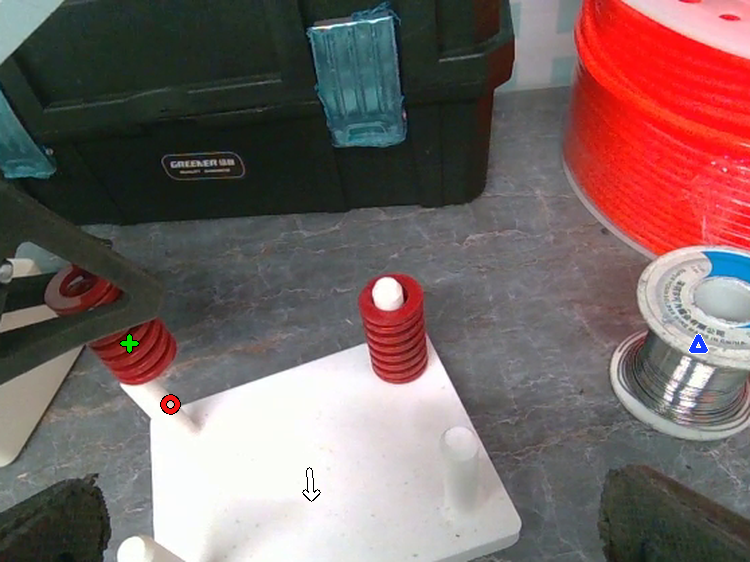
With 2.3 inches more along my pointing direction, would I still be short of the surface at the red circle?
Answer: Yes
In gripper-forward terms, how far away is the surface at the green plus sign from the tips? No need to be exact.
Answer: The surface at the green plus sign: 4 inches.
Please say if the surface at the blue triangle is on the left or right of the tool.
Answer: Right, as far as I can tell.
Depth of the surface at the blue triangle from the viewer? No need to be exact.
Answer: About 8 inches.
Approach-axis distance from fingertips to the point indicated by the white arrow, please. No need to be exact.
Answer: It's 4 inches.
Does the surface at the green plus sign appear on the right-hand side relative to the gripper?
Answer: No
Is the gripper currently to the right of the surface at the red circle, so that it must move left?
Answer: Yes
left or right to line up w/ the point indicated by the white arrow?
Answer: Left, I think.
